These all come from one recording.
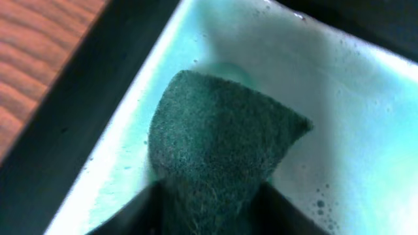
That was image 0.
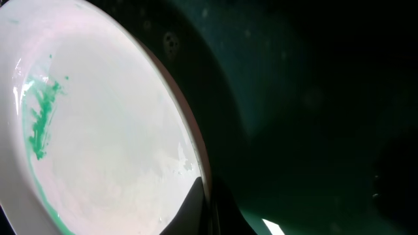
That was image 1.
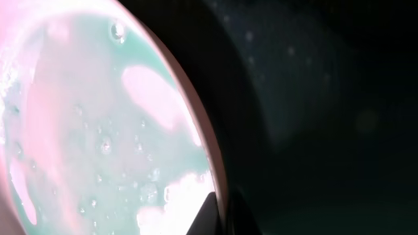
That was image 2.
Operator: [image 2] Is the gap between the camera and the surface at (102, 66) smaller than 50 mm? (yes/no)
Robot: No.
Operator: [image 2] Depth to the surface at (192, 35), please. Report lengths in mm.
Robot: 99 mm.
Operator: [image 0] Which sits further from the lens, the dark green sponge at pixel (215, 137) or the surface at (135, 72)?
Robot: The surface at (135, 72).
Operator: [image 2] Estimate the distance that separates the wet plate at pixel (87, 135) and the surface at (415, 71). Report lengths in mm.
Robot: 135 mm.
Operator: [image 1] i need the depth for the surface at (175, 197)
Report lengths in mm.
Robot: 117 mm.
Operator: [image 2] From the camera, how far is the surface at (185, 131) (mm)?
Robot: 102 mm.
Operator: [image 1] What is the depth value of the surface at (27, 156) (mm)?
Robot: 177 mm.
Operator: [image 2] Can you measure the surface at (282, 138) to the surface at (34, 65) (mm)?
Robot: 138 mm.
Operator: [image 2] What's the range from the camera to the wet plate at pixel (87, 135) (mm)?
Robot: 133 mm.
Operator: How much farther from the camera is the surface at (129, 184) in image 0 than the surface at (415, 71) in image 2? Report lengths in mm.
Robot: 37 mm.
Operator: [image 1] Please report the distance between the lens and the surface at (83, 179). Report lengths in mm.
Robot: 155 mm.
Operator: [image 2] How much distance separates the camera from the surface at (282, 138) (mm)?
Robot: 88 mm.
